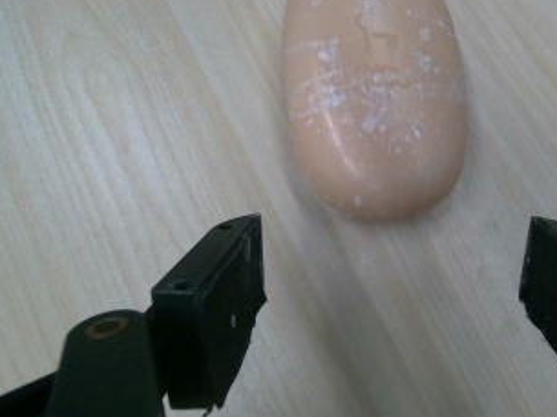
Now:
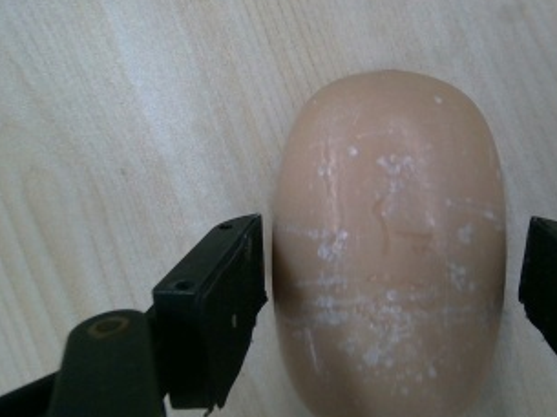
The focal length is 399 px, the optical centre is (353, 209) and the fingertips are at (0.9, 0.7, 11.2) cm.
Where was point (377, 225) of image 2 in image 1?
[359, 31]
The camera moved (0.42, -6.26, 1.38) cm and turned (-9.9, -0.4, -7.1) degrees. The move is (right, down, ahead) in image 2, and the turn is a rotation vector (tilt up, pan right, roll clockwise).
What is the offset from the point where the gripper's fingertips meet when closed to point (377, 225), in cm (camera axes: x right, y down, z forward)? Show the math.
Match in image 1: (359, 31)
Lens distortion: small
Corrected for the turn = (359, 31) rotated by (9.9, 0.4, 7.1) degrees = (391, -57)
Shift in y = -57 − 225 = -282 px
Pixels from centre = -57 − 209 = -266 px
Depth = (focal length × move down − pixels from centre × move ahead) ÷ shift = (399 × (-6.26) − (-266) × 1.38) ÷ (-282) = (-2497.74 − (-367.08)) ÷ (-282) = -2130.66 ÷ (-282) = 7.6 cm
Right of the camera = (x − centre x) × depth ÷ focal length = (377 − 353) × 7.6 ÷ 399 = 0.5 cm
Down from the camera = (y − centre y) × depth ÷ focal length = (225 − 209) × 7.6 ÷ 399 = 0.3 cm
From the fingertips = (right, down, depth) − fingertips = (0.5, 0.3, 7.6) − (0.9, 0.7, 11.2) = (-0.4, -0.4, -3.6) cm
Between the fingers? maybe
